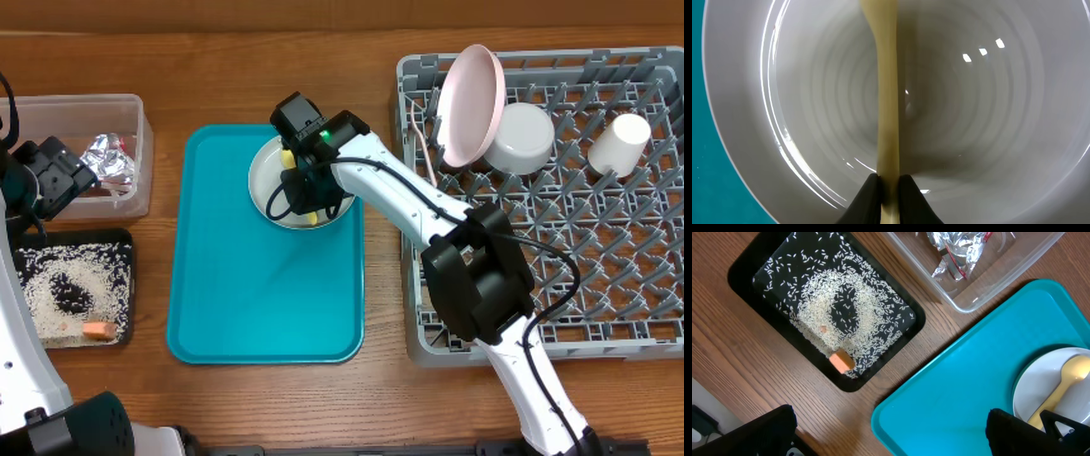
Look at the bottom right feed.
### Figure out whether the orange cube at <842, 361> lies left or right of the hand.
left

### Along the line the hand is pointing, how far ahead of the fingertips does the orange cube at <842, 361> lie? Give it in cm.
20.7

